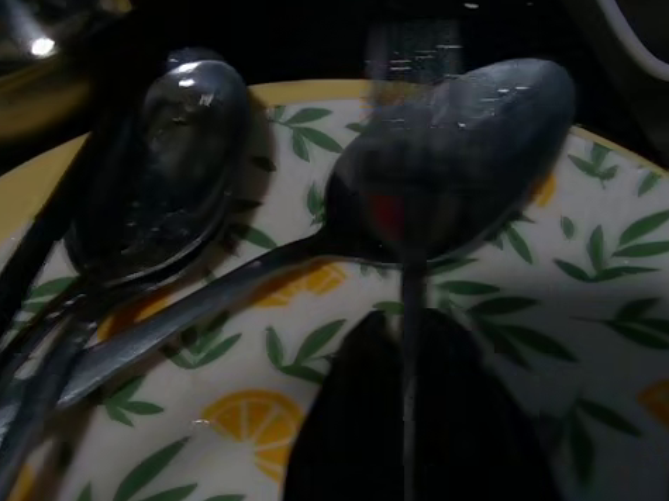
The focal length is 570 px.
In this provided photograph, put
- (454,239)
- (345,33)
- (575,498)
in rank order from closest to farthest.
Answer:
(575,498), (454,239), (345,33)

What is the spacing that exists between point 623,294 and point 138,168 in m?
0.117

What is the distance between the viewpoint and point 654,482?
9.9 cm

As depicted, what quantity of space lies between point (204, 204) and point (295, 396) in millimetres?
48

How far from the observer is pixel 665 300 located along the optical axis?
0.120 m

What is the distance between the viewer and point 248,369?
0.121m

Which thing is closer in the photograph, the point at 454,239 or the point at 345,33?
the point at 454,239

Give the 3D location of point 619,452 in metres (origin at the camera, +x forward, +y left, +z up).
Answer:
(0.103, -0.054, -0.039)

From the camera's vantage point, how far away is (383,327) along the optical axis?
0.105 meters

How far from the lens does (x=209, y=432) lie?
0.114m

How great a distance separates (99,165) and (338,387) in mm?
86

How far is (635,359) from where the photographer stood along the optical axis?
113 mm

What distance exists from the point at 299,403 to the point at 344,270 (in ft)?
0.106

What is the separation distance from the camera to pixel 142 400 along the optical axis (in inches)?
4.67

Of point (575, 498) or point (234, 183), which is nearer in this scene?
point (575, 498)

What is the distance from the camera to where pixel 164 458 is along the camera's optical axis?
0.112 meters

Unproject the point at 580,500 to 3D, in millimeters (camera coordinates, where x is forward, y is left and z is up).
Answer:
(98, -45, -46)

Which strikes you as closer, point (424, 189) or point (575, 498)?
point (575, 498)

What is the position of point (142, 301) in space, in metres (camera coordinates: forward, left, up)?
(0.129, 0.044, -0.012)

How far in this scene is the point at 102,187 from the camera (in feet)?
0.439

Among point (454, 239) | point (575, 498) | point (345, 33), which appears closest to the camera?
point (575, 498)

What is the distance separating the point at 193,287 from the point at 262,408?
33 millimetres

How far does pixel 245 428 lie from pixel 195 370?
18mm
